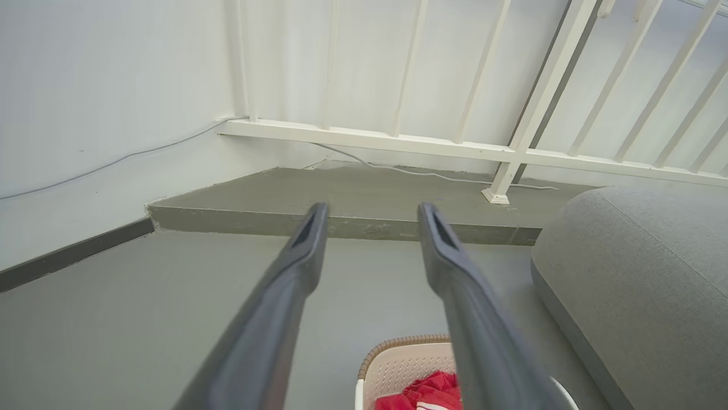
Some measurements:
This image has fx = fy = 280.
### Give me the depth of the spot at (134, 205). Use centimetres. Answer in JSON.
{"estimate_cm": 64}

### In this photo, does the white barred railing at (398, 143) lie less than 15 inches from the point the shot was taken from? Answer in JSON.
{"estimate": false}

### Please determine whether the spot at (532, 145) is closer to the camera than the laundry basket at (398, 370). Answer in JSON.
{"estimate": false}

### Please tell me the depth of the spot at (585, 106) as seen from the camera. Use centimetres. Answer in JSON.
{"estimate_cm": 93}

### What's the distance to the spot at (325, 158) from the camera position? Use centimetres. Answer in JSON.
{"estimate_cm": 100}

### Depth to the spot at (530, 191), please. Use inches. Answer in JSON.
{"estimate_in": 40}

